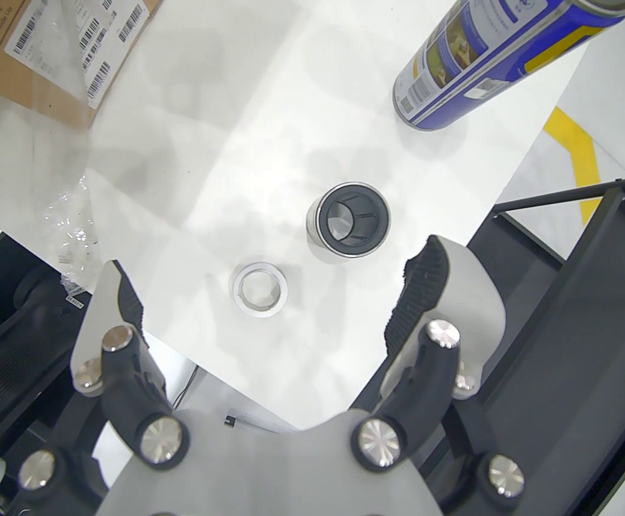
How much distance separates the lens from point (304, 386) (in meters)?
0.277

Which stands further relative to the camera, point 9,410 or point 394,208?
point 9,410

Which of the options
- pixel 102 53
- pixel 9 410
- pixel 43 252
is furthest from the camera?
pixel 9 410

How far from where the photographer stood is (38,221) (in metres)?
0.234

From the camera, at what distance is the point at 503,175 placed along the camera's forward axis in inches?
10.91

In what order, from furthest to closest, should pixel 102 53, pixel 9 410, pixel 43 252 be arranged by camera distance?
pixel 9 410 → pixel 43 252 → pixel 102 53

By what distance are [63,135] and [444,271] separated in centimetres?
30.2

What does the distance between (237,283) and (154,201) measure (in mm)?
108

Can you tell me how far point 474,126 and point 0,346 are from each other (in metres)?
0.838

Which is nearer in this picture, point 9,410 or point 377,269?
point 377,269

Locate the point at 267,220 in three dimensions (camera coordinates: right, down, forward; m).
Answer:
(-0.045, -0.033, 0.259)

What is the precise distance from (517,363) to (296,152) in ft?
1.740

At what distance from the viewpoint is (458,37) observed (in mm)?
164

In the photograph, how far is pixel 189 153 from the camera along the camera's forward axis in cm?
24.6

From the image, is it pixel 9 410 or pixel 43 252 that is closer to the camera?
pixel 43 252

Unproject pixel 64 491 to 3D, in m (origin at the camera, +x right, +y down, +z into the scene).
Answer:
(-0.055, 0.052, 0.056)

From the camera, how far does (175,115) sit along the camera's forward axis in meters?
0.241

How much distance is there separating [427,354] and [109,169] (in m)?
0.292

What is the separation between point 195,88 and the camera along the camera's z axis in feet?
0.789

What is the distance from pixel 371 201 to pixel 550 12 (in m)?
0.125

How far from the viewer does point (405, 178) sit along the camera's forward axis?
26.7 cm

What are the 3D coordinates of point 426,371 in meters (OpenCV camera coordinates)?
(0.028, 0.029, 0.077)

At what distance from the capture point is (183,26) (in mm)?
233
